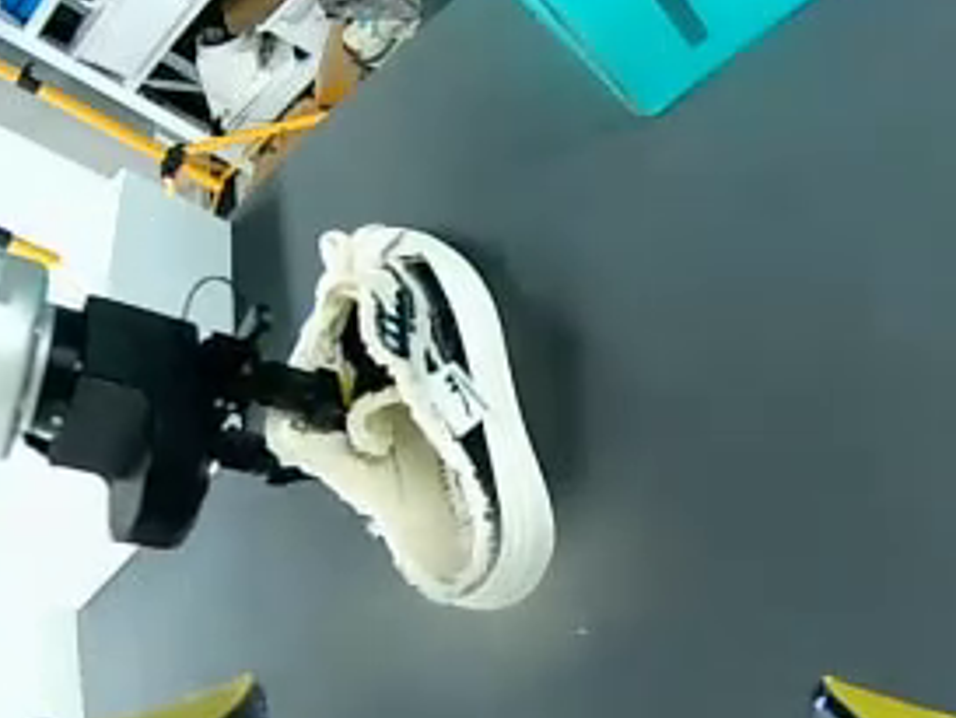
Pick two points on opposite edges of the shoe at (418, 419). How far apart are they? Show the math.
Physical span ≈ 13.4 cm
Edge pixels: (277, 458), (517, 392)
Apparent span = √((517 - 277)² + (458 - 392)²) = 249 px
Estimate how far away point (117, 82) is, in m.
1.946
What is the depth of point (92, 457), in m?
0.295
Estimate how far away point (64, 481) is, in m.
0.526
